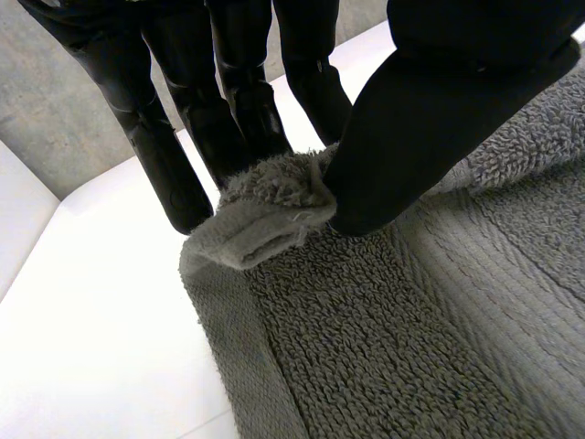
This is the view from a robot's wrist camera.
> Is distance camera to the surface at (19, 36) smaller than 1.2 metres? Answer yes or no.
Yes
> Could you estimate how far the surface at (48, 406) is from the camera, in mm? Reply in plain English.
The camera is separated from the surface at (48, 406) by 232 millimetres.
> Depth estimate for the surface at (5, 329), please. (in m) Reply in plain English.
From the viewpoint of this photo, the surface at (5, 329) is 0.337 metres away.
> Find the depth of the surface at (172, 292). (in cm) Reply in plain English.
The estimated depth of the surface at (172, 292) from the camera is 27.1 centimetres.
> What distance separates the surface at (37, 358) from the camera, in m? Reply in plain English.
The camera is separated from the surface at (37, 358) by 0.279 metres.
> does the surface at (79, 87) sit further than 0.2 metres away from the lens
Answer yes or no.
Yes
